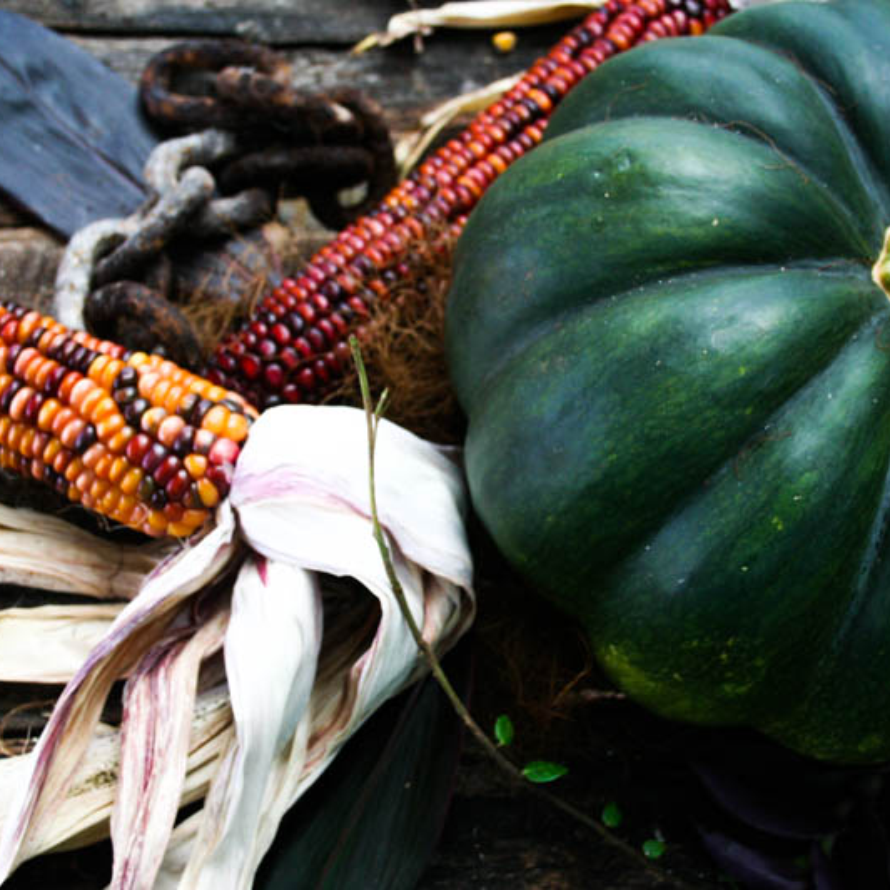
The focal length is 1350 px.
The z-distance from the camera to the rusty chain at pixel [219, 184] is 0.454 metres.
